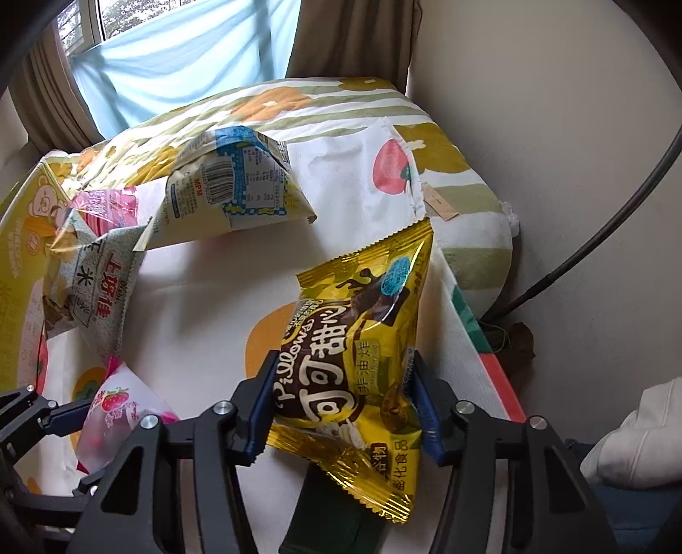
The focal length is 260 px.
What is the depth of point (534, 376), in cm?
55.6
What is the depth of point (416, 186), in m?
0.164
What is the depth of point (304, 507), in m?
0.100
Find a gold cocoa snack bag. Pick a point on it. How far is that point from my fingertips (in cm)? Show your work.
Where the fingertips would meet: at (343, 362), depth ≈ 12.9 cm
Gold cocoa snack bag: at (346, 416), depth ≈ 8.3 cm
Ahead = object depth - fingertip depth = 8.3 - 12.9 = -4.6 cm
Right of the fingertips ≈ 0.1 cm
Down from the fingertips ≈ 0.7 cm
Distance = √(ahead² + right² + down²) = √((-4.6)² + 0.1² + 0.7²) = 4.7 cm
